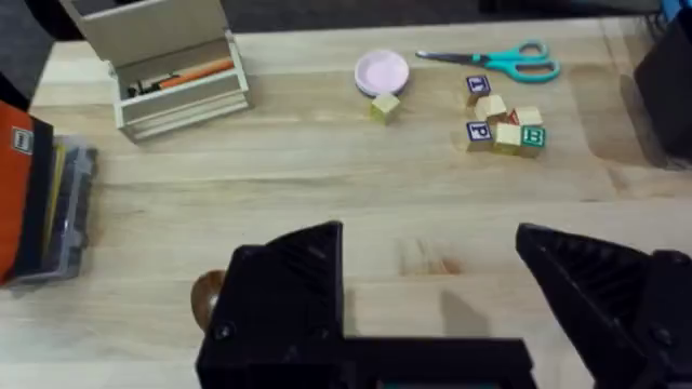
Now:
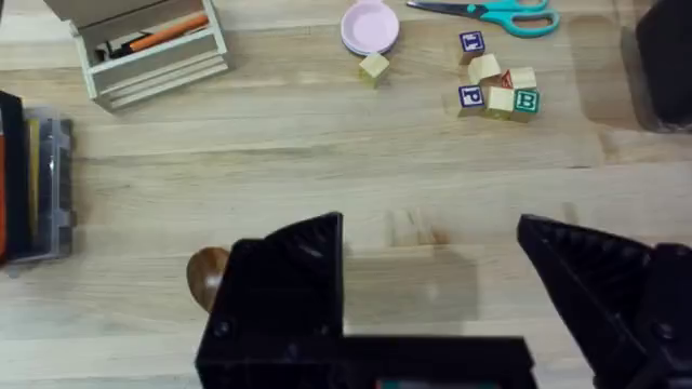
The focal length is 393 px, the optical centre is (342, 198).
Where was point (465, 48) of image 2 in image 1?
[472, 89]
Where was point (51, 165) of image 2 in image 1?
[71, 188]
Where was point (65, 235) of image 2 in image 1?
[74, 255]
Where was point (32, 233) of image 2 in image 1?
[43, 249]
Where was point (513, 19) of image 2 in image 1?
[515, 67]
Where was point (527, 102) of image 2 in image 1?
[534, 137]
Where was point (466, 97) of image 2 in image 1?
[474, 132]
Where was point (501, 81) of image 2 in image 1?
[507, 119]
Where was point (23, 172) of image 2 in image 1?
[44, 191]
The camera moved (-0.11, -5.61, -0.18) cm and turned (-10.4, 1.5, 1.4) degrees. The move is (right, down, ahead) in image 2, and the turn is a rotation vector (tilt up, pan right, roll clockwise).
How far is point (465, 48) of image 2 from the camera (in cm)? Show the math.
In image 1: (472, 89)
Lens distortion: small
Without the rotation = (472, 89) rotated by (10.4, -1.5, -1.4) degrees = (466, 5)
Shift in y = 5 - 48 = -43 px
Pixels from centre = 5 - 198 = -193 px
Depth = (focal length · move down - pixels from centre · move ahead) / shift = (393 · (-5.61) - (-193) · (-0.18)) / (-43) = (-2204.73 - 34.74) / (-43) = -2239.47 / (-43) = 52.1 cm
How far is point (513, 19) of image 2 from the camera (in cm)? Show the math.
In image 1: (515, 67)
Lens distortion: small
Without the rotation = (515, 67) rotated by (10.4, -1.5, -1.4) degrees = (512, -21)
Shift in y = -21 - 19 = -40 px
Pixels from centre = -21 - 198 = -219 px
Depth = (focal length · move down - pixels from centre · move ahead) / shift = (393 · (-5.61) - (-219) · (-0.18)) / (-40) = (-2204.73 - 39.42) / (-40) = -2244.15 / (-40) = 56.1 cm
